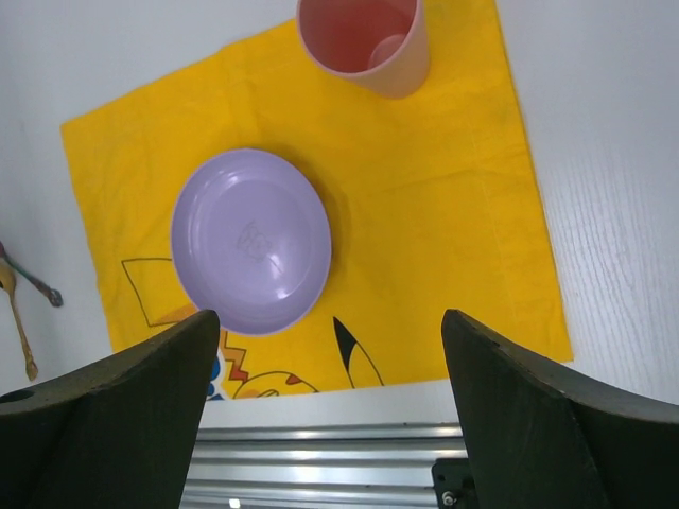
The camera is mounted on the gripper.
**Less than 22 cm between the lens and the point at column 199, row 361?**
Yes

**depth from camera for the point at column 675, row 119
(Unit: centimetres)**
About 32.1 cm

**distance from the point at column 228, row 98 to the point at column 675, row 119, in centimetres?**
About 41.1 cm

**Farther one, the point at column 627, row 281 or the point at column 184, row 162?**
The point at column 184, row 162

